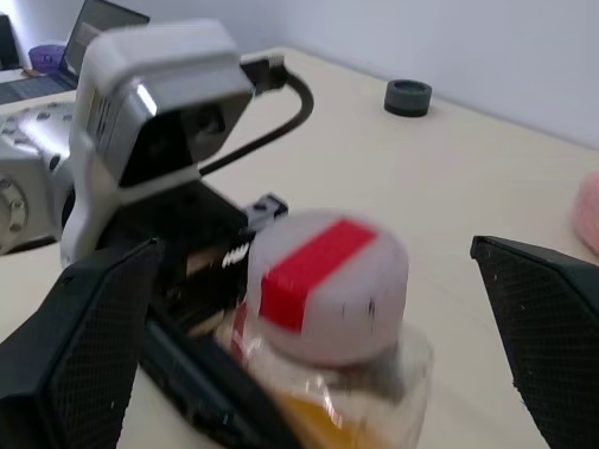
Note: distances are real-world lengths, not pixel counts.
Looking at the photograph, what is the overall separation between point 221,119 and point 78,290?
93 millimetres

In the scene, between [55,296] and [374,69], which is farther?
[374,69]

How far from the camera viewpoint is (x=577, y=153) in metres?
0.590

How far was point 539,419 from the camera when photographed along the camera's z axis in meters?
0.083

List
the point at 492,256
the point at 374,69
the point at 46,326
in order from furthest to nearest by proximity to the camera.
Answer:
the point at 374,69 > the point at 492,256 > the point at 46,326

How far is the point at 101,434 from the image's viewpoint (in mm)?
70

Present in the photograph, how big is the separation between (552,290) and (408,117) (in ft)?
1.972

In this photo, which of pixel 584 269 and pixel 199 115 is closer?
pixel 584 269

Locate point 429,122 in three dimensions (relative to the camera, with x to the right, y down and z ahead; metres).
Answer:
(0.178, -0.139, 0.641)

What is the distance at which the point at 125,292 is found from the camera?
0.081 meters

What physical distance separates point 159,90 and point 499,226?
382mm

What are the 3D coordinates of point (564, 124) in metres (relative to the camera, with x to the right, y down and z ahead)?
(0.341, -0.129, 0.612)

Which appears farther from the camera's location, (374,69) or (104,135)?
(374,69)

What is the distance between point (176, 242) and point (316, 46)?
2.589 ft

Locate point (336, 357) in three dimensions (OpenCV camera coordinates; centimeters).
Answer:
(0.9, 3.2, 11.3)

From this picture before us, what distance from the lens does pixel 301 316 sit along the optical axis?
0.355ft

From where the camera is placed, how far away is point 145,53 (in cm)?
12.8

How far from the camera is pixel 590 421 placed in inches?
2.76

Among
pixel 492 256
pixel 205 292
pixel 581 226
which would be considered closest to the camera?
pixel 492 256

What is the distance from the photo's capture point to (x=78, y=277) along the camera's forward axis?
74 mm

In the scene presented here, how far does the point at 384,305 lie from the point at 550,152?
0.567 meters

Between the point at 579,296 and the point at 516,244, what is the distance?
2.3 cm

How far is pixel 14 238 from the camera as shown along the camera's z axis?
0.684ft
